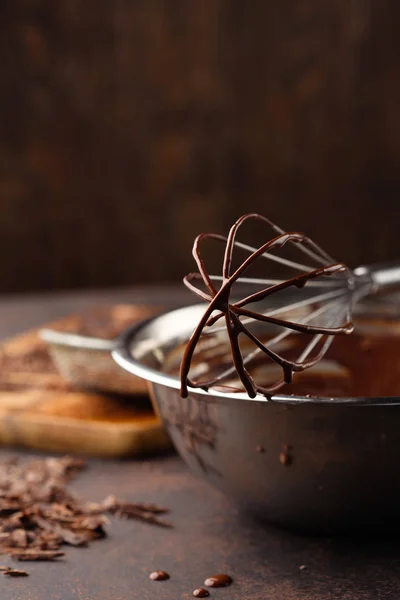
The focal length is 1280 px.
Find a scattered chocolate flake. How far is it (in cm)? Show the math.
Location: (135, 511)
Endpoints: (103, 503), (170, 523)
Size in the image = √((170 − 103)² + (523 − 503)²) = 70 px
Physical size ≈ 3.1 cm
Distance from the camera = focal length × physical size / size in the image = 1280 × 3.1 / 70 = 56.7 cm
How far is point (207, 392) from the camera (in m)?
0.502
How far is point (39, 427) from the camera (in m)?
0.656
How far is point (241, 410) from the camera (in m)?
0.503
